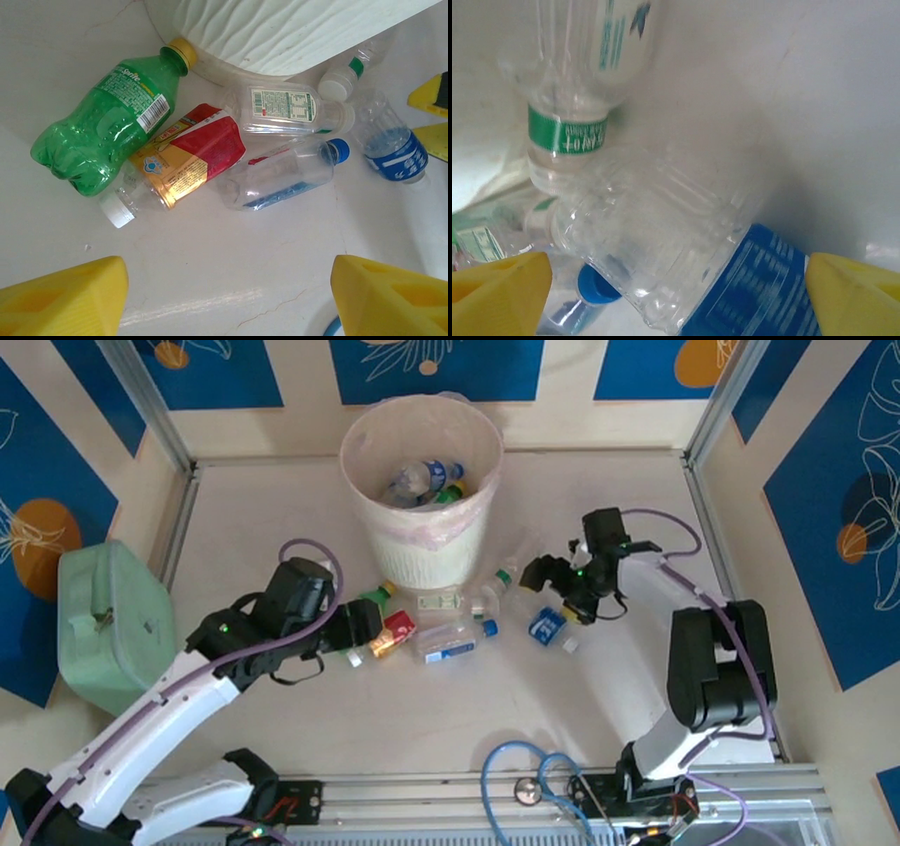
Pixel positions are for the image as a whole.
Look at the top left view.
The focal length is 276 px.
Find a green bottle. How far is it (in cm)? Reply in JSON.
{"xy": [105, 133], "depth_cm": 20.5}
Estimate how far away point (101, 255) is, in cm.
24.6
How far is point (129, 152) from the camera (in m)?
0.22
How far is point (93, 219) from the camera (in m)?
0.25
